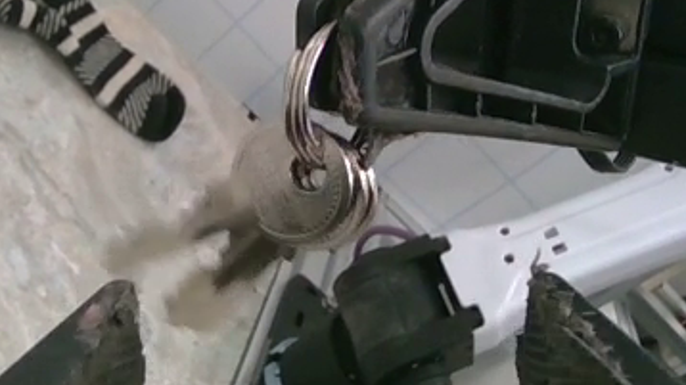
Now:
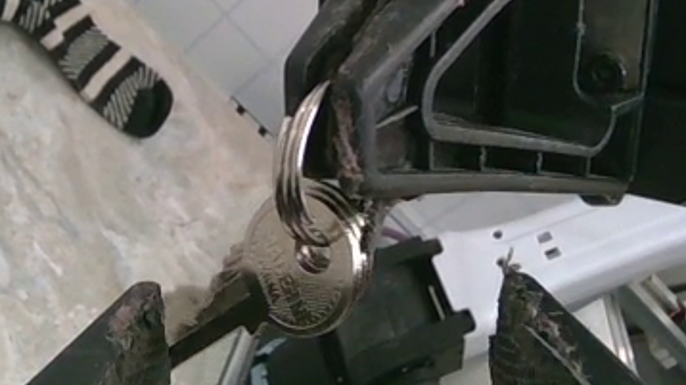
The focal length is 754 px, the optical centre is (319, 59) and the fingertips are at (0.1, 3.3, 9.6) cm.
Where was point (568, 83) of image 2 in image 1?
[567, 43]
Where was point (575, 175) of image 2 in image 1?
[570, 129]
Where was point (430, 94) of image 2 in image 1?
[429, 39]
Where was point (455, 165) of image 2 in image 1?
[452, 109]
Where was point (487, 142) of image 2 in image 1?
[484, 89]
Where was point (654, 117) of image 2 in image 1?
[649, 80]
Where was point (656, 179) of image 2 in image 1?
[648, 138]
